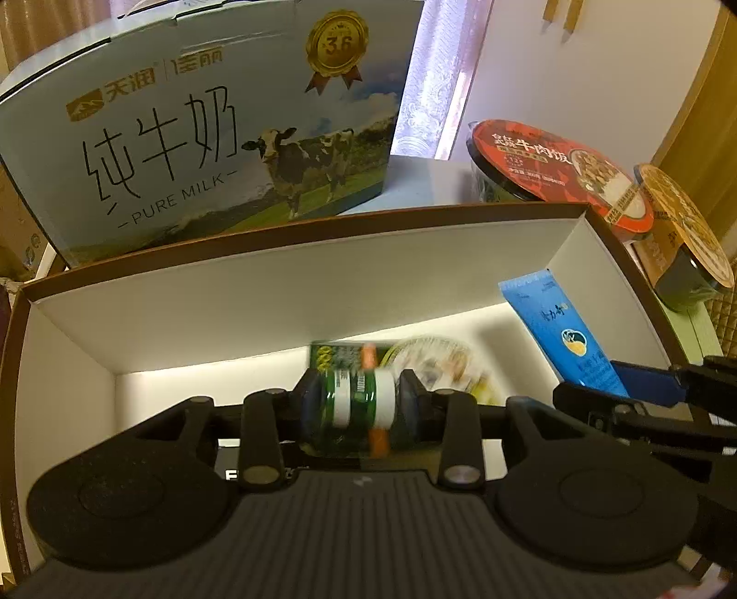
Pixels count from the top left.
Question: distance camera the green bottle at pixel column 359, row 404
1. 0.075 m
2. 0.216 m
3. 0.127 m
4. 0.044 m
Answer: 3

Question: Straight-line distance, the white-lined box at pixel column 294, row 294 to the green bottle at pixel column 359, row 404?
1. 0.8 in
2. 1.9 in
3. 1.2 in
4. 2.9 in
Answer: 4

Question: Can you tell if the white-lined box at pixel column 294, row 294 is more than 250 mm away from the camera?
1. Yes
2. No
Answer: 2

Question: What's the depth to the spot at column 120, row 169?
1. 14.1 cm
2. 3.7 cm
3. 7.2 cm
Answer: 1

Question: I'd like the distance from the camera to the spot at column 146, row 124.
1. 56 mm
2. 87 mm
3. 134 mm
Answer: 3

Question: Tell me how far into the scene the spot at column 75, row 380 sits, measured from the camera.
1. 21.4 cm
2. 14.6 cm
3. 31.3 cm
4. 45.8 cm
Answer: 2

